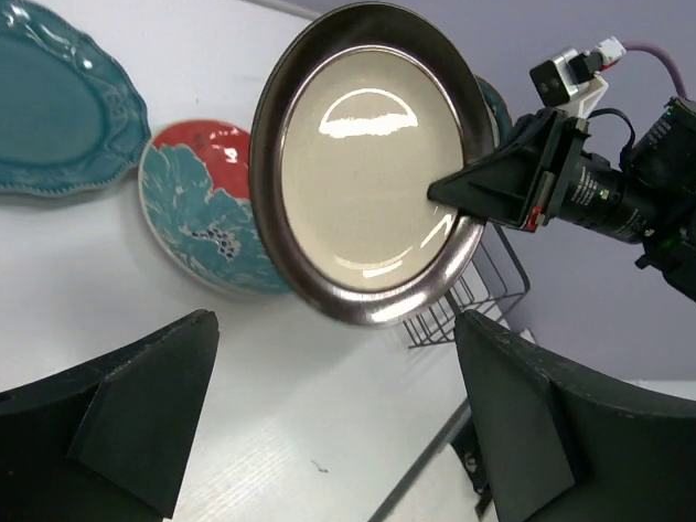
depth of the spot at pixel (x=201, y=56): 0.549 m
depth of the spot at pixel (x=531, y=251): 0.821 m
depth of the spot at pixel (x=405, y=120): 0.326 m
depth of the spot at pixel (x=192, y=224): 0.425 m
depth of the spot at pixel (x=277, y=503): 0.375 m
